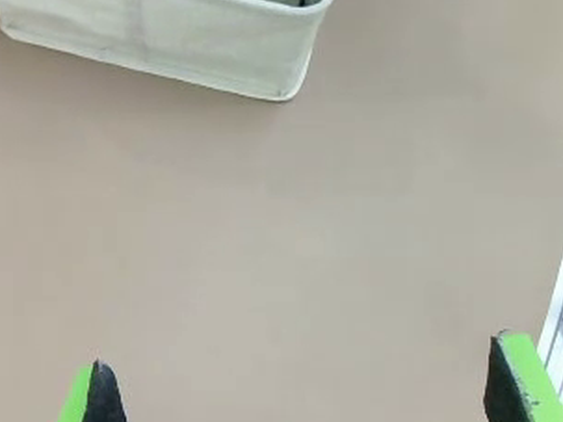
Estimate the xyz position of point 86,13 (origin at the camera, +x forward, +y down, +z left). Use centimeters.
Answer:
(49.5, -15.3, 15.1)

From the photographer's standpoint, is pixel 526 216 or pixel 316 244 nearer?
pixel 316 244

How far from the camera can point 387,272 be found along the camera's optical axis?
1.844 feet

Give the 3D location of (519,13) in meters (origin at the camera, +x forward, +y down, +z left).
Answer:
(0.658, -0.203, -0.252)

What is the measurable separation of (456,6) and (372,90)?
0.141m

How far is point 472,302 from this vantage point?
568mm

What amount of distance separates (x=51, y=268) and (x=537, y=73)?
1.634ft

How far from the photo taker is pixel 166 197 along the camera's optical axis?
54.5cm

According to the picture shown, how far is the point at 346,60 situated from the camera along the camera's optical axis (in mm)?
607

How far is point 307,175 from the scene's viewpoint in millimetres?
571

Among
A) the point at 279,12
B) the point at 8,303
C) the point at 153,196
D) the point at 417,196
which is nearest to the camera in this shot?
the point at 279,12

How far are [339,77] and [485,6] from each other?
0.189 m

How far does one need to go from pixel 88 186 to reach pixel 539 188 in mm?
409

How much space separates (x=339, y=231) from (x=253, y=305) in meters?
0.096

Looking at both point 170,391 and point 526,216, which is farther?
point 526,216

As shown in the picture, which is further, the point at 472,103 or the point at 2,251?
the point at 472,103

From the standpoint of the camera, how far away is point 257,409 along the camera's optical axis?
0.515 m

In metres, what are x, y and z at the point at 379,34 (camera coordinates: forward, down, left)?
(0.621, -0.166, -0.095)

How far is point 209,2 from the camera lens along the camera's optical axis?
1.492 feet

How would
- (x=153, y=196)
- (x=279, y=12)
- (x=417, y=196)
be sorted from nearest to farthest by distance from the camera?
(x=279, y=12) < (x=153, y=196) < (x=417, y=196)

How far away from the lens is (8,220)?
1.699 ft

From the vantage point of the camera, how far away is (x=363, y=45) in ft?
2.016

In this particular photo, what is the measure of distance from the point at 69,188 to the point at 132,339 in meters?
0.134
